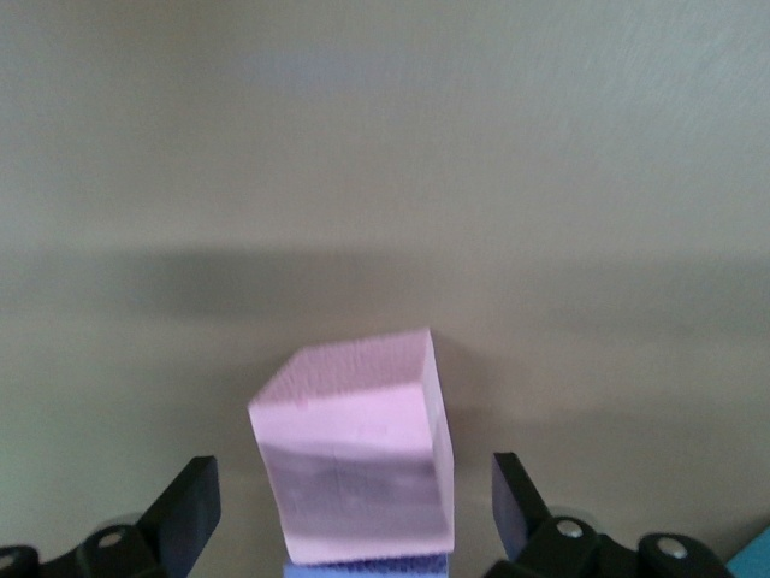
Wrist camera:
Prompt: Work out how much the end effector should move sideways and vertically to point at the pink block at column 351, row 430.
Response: 0 mm to the left; 22 mm up

